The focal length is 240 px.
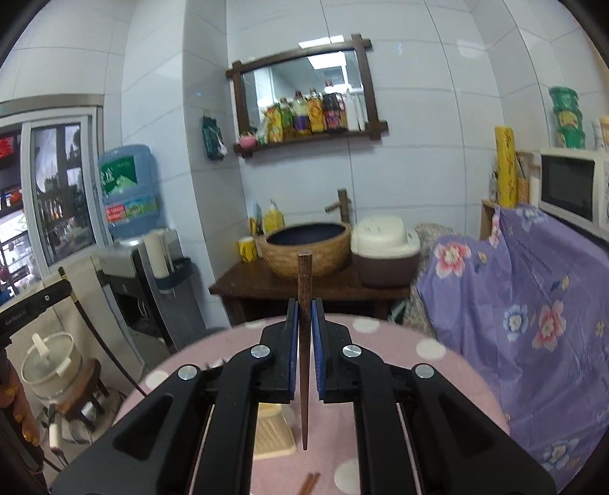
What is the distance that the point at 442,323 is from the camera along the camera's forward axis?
633 mm

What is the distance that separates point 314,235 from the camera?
1103mm

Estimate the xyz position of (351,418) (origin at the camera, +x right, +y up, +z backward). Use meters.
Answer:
(0.082, -0.303, -0.331)

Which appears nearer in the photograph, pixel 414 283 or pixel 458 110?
pixel 414 283

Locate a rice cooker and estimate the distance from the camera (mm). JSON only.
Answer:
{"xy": [384, 249], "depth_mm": 675}

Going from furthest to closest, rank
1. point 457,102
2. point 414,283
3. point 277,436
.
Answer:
point 457,102, point 414,283, point 277,436

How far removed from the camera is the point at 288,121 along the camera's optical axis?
1.000m

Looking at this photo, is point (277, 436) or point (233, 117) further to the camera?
point (233, 117)

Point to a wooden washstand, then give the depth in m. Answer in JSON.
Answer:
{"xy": [304, 286], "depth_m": 0.118}

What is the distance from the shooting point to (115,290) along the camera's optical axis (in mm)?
825

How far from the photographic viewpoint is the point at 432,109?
872 mm

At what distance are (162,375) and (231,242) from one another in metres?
0.767

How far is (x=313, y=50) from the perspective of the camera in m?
0.855

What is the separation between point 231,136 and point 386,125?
2.587 ft

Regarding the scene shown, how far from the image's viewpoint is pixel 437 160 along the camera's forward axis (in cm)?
95.6

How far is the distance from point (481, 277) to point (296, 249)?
25.55 inches

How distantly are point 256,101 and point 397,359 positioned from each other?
129.3 centimetres

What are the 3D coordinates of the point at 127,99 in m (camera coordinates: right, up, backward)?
(-0.944, 0.784, -0.797)

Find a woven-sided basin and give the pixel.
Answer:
(306, 247)

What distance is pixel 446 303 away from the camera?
64.1 cm

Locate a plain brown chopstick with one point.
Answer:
(305, 362)
